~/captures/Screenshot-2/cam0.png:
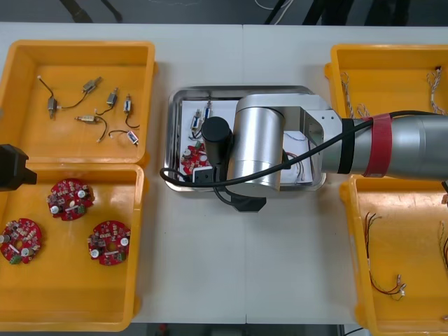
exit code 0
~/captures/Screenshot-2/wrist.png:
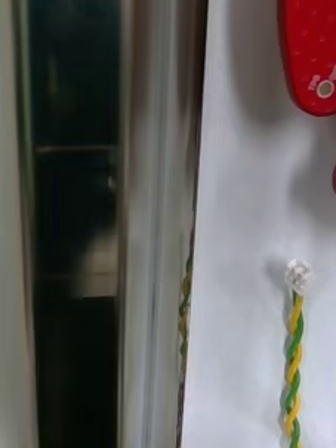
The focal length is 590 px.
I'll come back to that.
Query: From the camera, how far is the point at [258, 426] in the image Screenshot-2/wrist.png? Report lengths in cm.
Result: About 11.5 cm.
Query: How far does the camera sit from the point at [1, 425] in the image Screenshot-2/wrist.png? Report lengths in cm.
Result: About 10.9 cm.
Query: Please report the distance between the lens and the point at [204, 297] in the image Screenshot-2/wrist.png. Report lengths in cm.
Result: About 10.4 cm.
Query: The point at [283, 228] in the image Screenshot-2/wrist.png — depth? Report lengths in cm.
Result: About 10.1 cm.
